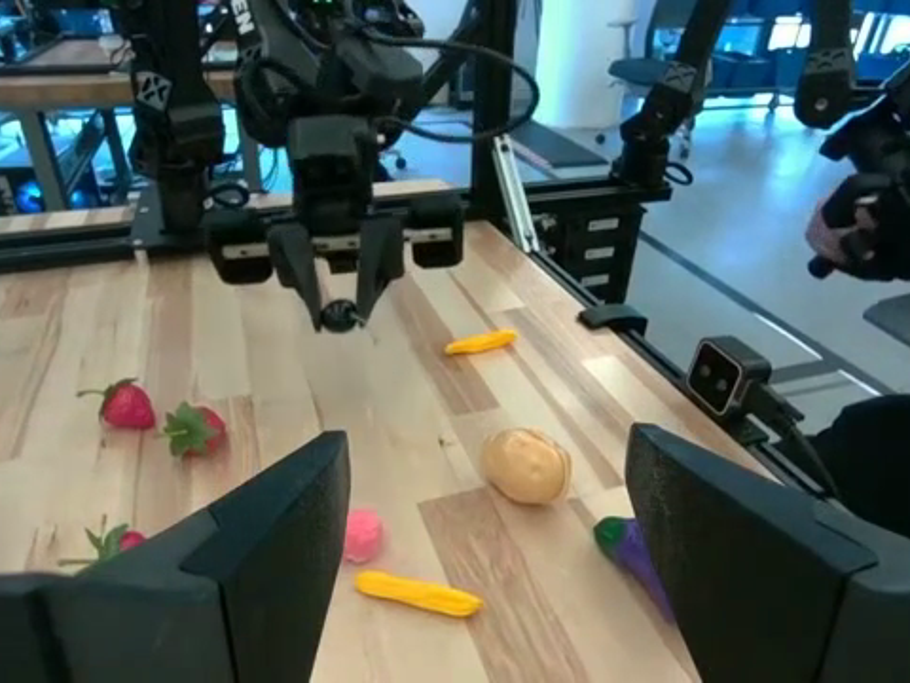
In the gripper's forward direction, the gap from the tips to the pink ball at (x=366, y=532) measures 18.5 cm.
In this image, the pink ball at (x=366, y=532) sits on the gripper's left.
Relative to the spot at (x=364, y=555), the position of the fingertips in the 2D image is higher.
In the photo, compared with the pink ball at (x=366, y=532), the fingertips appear higher.
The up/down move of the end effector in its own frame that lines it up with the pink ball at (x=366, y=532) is 15.4 cm down.
